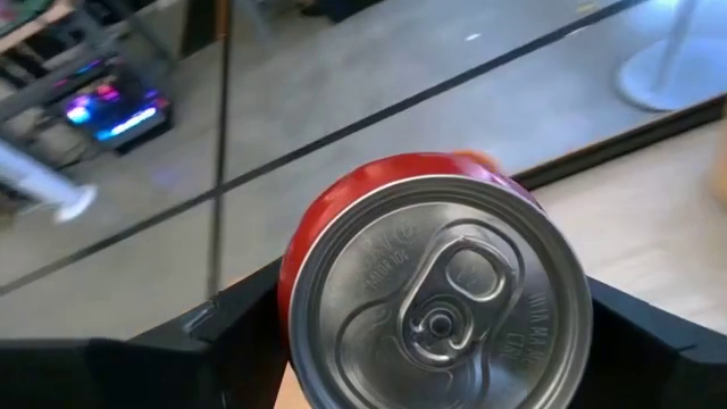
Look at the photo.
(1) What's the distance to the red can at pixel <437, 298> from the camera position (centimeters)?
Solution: about 7.3 centimeters
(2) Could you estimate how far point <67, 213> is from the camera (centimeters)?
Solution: about 247.8 centimeters
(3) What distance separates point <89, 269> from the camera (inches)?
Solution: about 79.8 inches
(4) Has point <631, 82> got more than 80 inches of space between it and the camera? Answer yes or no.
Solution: no
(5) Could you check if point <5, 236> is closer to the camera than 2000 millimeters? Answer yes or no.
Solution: no
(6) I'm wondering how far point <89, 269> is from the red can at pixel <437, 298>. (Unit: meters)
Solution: about 2.521 meters
